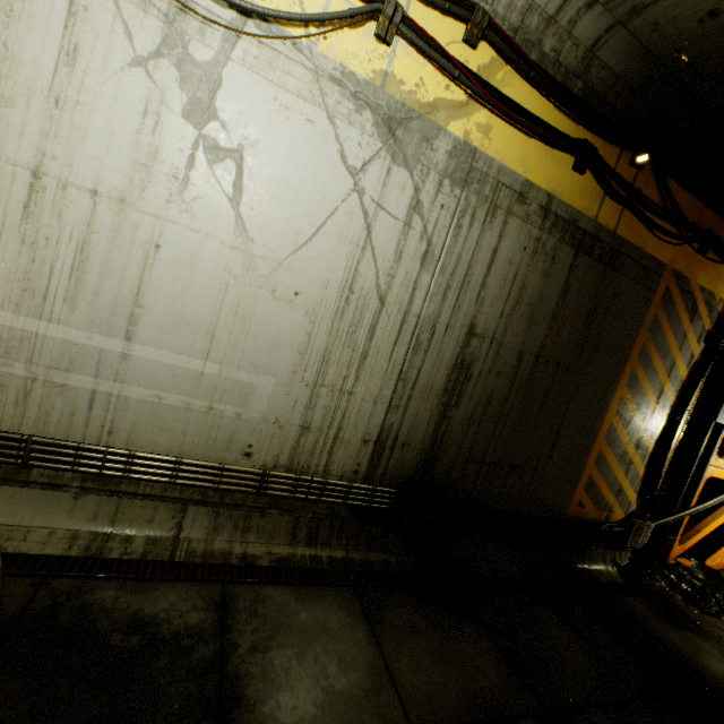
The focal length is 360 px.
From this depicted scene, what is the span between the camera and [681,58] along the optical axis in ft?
14.3

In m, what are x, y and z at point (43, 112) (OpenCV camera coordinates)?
(-2.67, -2.09, 3.04)

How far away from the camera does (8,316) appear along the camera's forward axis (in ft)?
10.6

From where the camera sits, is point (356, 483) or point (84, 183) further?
point (356, 483)

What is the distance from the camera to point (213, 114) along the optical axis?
3.42 metres

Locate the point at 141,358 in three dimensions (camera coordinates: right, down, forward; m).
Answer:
(-2.21, -0.04, 3.64)

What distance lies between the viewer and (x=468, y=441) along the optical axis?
5.22 m

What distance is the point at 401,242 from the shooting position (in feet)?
14.0

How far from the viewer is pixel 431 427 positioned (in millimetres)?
4957

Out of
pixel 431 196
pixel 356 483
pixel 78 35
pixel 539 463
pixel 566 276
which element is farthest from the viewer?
pixel 539 463

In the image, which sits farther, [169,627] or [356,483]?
[356,483]

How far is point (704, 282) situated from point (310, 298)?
6.79m

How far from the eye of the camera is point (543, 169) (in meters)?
4.71

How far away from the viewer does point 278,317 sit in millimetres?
3998

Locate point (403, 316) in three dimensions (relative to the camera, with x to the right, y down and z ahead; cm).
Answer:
(51, -57, 448)

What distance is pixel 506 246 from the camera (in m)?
4.76

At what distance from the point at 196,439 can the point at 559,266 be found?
5229 mm

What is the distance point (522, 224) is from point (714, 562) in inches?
373

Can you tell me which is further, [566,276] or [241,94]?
[566,276]

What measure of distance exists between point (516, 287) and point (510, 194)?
3.93ft

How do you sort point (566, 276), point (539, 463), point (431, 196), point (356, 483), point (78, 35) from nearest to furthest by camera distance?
1. point (78, 35)
2. point (431, 196)
3. point (356, 483)
4. point (566, 276)
5. point (539, 463)

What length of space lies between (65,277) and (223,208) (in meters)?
1.56

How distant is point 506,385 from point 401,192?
3002 mm
